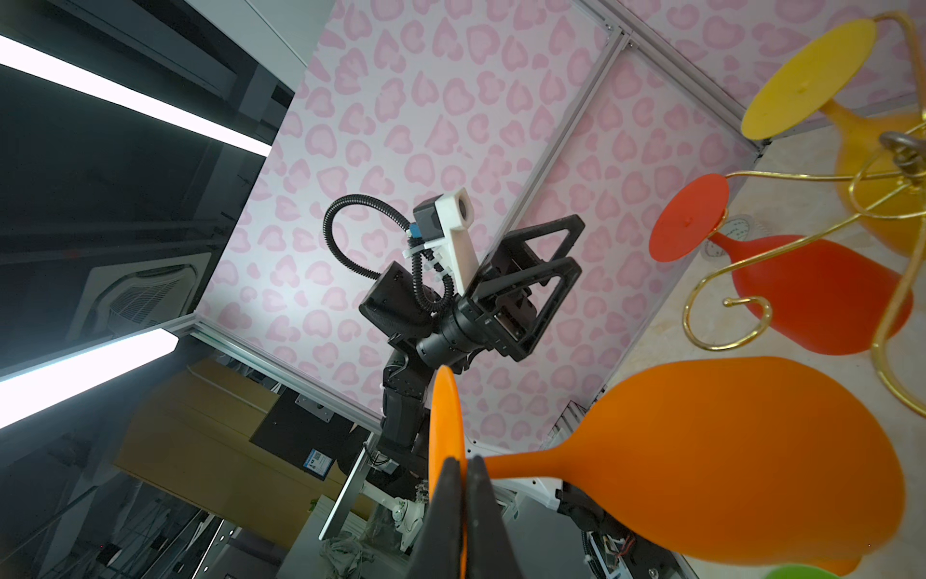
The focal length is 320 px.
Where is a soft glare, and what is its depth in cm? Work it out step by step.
Pixel: (104, 358)
Edges: (76, 354), (91, 388)
Span in pixels = sqrt((91 - 76)^2 + (388 - 354)^2) = 37 px
Physical span: about 6.0 cm
Distance from the camera = focal length * physical span / span in pixels = 320 * 6.0 / 37 = 51.9 cm
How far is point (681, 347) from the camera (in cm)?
64.1
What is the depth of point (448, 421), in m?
0.107
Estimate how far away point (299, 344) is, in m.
0.806
